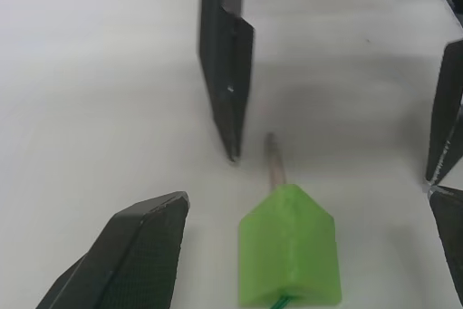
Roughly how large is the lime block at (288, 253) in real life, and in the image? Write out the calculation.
Real size ≈ 2.9 cm
Opposite edges: (287, 184), (289, 295)
Apparent size = √((289 - 287)² + (295 - 184)²) = 111 px
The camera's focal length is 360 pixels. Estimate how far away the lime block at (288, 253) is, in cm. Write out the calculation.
Depth = focal length × real size / apparent size = 360 × 2.9 / 111 = 9.4 cm
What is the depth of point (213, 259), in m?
0.113
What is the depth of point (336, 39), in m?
0.160
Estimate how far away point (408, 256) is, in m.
0.112
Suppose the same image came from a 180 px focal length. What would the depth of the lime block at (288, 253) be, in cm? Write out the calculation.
Depth = focal length × real size / apparent size = 180 × 2.9 / 111 = 4.7 cm
